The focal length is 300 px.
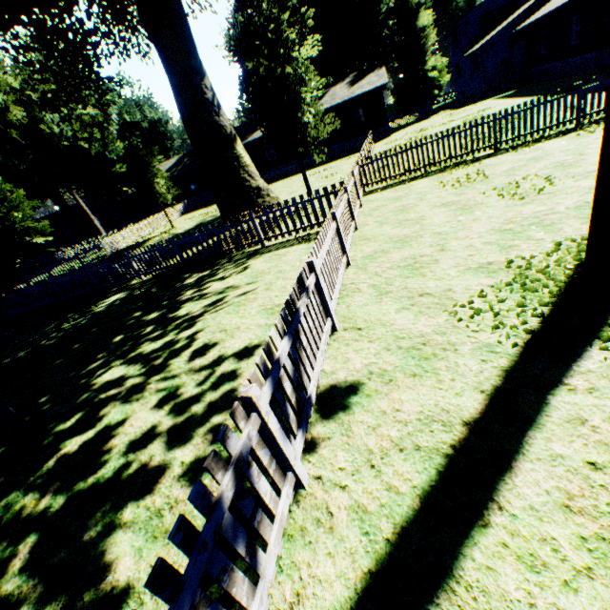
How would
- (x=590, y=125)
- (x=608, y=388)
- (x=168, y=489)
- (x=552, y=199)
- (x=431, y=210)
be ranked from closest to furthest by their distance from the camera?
(x=608, y=388) → (x=168, y=489) → (x=552, y=199) → (x=431, y=210) → (x=590, y=125)

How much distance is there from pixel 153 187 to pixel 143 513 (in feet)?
86.3

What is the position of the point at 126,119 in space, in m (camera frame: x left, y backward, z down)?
(29.02, -49.53, -30.11)

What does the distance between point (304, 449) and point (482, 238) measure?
525 centimetres

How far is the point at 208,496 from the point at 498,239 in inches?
245

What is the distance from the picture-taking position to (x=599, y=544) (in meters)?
1.96

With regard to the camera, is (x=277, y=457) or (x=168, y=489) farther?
(x=168, y=489)

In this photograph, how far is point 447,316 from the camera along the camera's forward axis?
14.3ft

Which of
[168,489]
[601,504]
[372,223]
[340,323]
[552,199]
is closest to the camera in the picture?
[601,504]

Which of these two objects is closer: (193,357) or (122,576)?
(122,576)

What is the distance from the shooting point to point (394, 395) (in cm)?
351

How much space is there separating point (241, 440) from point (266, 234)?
9441mm

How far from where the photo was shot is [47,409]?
611 cm

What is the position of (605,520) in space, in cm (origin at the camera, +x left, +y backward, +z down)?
(-201, -204, 145)

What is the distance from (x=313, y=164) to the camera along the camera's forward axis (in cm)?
3362

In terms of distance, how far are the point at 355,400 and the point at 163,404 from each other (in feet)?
10.4

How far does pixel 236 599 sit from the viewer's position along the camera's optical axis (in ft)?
6.39

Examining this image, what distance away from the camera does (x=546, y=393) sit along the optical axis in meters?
2.92

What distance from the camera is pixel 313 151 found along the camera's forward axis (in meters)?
14.8

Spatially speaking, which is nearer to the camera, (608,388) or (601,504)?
(601,504)

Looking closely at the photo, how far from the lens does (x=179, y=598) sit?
152 cm

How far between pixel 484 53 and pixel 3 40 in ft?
142

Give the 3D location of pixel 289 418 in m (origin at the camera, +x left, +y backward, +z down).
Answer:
(0.16, -3.04, 1.13)
